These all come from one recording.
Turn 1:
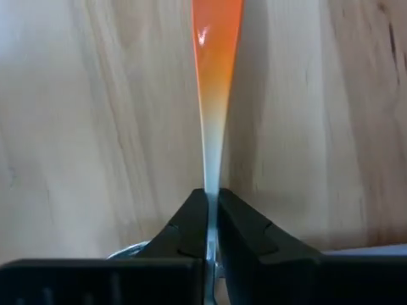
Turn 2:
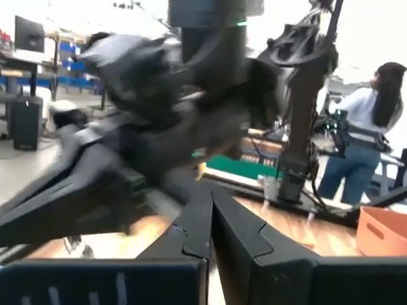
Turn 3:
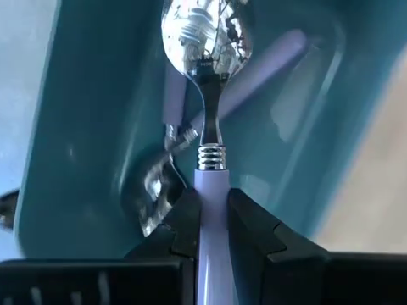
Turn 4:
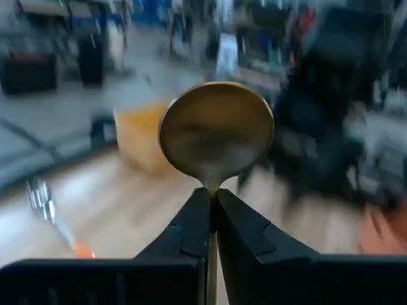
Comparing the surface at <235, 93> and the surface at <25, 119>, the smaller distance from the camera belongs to the surface at <235, 93>.
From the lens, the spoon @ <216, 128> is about 11.1 cm away.
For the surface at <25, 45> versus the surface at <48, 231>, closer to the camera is the surface at <48, 231>.
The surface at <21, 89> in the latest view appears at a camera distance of 263.7 cm.
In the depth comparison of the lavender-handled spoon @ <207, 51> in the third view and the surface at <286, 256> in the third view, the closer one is the surface at <286, 256> in the third view.
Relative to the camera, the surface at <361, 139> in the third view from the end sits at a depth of 171.1 cm.
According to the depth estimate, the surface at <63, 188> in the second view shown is 15.3 cm from the camera.
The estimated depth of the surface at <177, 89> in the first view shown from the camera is 10.2 cm.
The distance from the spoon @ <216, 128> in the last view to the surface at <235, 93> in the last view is 1.5 cm.
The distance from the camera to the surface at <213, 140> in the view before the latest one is 10.1 cm.
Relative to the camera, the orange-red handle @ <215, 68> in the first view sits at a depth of 9.4 cm.
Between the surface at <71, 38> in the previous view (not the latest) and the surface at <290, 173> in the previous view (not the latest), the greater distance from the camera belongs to the surface at <290, 173> in the previous view (not the latest).
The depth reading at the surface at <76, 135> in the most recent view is 224.3 cm.
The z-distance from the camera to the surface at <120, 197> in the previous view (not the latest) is 19.5 cm.
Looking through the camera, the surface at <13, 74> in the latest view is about 251.8 cm away.
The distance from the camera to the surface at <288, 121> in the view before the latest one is 17.6 cm.
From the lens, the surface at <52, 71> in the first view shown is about 10.6 cm away.
